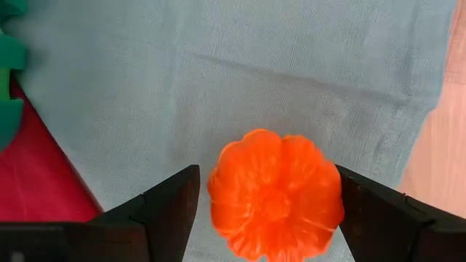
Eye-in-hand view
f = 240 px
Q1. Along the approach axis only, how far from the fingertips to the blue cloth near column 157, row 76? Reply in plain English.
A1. Along the tool axis, the blue cloth near column 157, row 76 sits beyond the tool tip by 15 mm.

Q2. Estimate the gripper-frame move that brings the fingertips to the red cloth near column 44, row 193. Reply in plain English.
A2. The gripper-frame move from the fingertips to the red cloth near column 44, row 193 is 108 mm left, 15 mm down and 5 mm forward.

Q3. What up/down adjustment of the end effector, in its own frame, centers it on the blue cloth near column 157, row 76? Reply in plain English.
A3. The up/down move of the end effector in its own frame that lines it up with the blue cloth near column 157, row 76 is 43 mm up.

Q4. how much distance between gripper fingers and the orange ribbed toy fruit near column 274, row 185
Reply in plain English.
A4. The distance from the fingertips to the orange ribbed toy fruit near column 274, row 185 is 24 mm.

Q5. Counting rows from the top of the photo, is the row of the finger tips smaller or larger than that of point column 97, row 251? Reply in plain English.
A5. The row number is smaller for the finger tips.

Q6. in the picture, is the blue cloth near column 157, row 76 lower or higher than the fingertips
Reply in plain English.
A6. In the picture, the blue cloth near column 157, row 76 appears higher than the fingertips.

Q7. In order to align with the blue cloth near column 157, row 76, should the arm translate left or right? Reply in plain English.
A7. The blue cloth near column 157, row 76 lies to the gripper's left.

